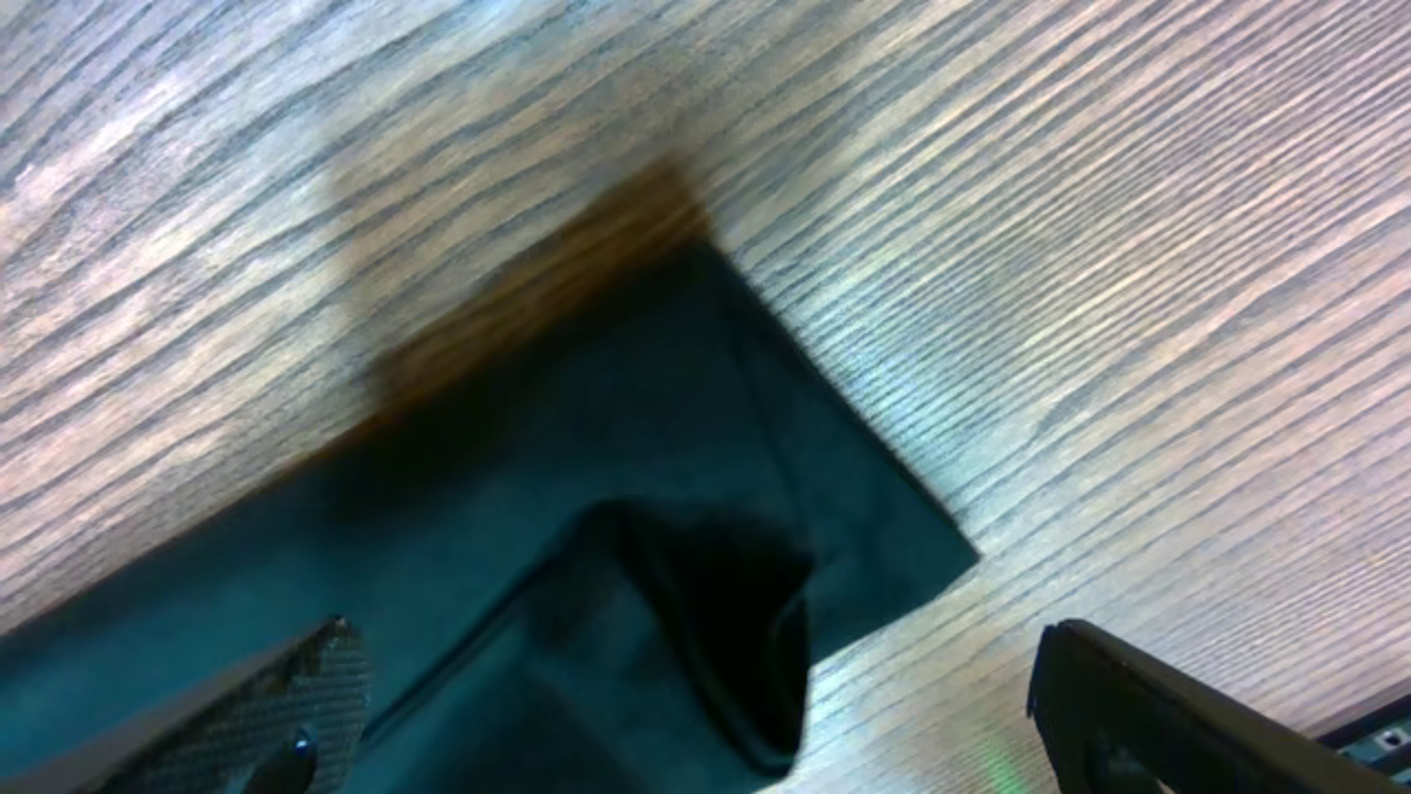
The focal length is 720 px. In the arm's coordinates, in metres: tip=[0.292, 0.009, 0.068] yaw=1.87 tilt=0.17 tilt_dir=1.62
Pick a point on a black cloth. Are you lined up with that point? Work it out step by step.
Black cloth: pixel (633, 526)
Going straight down, the gripper lands at: (645, 402)
Error right in the image: about -0.004 m
Error up in the image: about -0.033 m
Image right, in the arm's axes = (cos(yaw), sin(yaw)) = (cos(1.87), sin(1.87)) = (-0.295, 0.956)
Image up, in the arm's axes = (-sin(yaw), cos(yaw)) = (-0.956, -0.295)
Move = error right * image right + error up * image up = -0.004 * (-0.295, 0.956) + (-0.033) * (-0.956, -0.295) = (0.033, 0.006) m
New position = tip + move = (0.292, 0.009) + (0.033, 0.006) = (0.325, 0.015) m
Length of the move = sqrt(0.033^2 + 0.006^2) = 0.034 m
Lined up (within 0.02 m)? 0.034 >= 0.02, so no
